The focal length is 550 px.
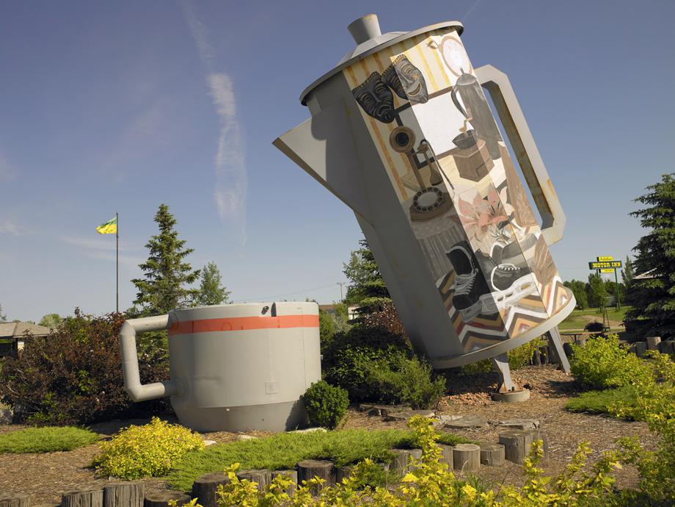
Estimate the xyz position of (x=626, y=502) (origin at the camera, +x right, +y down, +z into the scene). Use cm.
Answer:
(243, 209, 459)

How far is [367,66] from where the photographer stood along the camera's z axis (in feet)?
38.7

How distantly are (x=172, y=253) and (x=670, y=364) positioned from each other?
3374cm

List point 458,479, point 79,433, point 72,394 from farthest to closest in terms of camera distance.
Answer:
point 72,394 > point 79,433 > point 458,479

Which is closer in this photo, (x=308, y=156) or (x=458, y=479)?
(x=458, y=479)

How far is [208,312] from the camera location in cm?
952

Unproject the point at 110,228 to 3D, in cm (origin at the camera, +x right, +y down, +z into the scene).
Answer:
(-1425, -154, 3425)

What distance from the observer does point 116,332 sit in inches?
492

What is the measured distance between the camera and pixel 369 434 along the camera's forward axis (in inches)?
289

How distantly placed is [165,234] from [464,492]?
3575cm

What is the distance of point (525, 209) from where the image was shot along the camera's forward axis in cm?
1228

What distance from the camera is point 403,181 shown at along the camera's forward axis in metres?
11.9

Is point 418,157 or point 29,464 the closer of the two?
point 29,464

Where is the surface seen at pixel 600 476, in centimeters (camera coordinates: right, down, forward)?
(178, 151, 370)

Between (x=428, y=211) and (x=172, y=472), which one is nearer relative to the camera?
(x=172, y=472)

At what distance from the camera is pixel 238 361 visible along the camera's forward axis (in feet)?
30.9

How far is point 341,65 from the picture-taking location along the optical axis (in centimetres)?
1190

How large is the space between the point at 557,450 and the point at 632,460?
2.70 meters

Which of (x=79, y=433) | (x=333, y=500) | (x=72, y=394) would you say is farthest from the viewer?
(x=72, y=394)

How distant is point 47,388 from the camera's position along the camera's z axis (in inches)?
451

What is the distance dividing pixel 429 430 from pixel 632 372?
9284 millimetres

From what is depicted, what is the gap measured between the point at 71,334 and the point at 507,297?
9665 mm

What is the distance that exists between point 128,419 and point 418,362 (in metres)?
6.18
